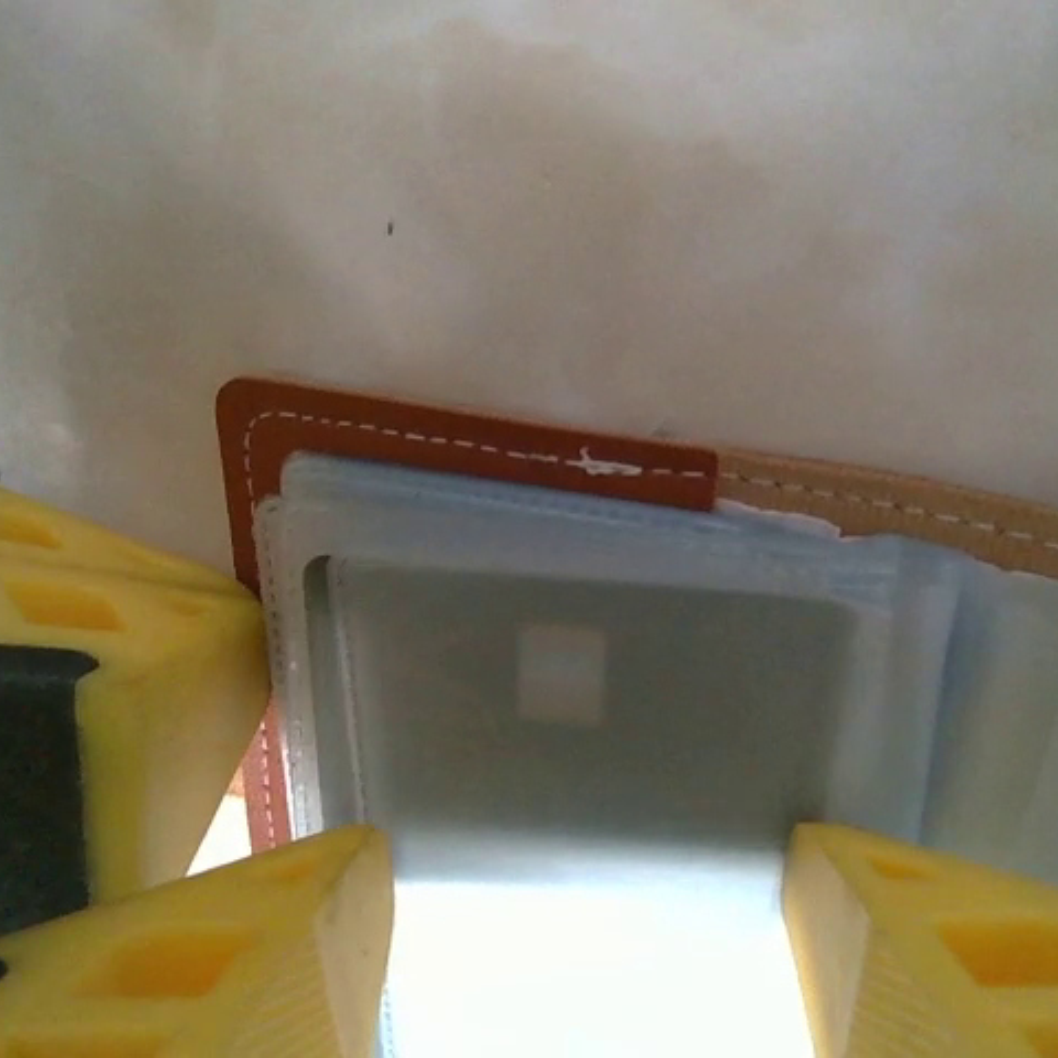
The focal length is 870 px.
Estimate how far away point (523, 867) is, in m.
0.10
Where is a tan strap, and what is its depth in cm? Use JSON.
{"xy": [1028, 532], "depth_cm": 7.8}
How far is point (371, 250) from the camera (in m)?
0.09
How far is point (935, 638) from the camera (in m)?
0.08
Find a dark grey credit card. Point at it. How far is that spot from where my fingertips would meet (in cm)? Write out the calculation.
Where the fingertips would meet: at (592, 866), depth: about 9.3 cm
Dark grey credit card: at (587, 706), depth: about 9.4 cm
Ahead = object depth - fingertip depth = 9.4 - 9.3 = 0.1 cm
Right of the fingertips: about -0.1 cm
Down from the fingertips: about -1.7 cm
Straight-line distance = sqrt(ahead^2 + right^2 + down^2) = sqrt(0.1^2 + (-0.1)^2 + (-1.7)^2) = 1.7 cm
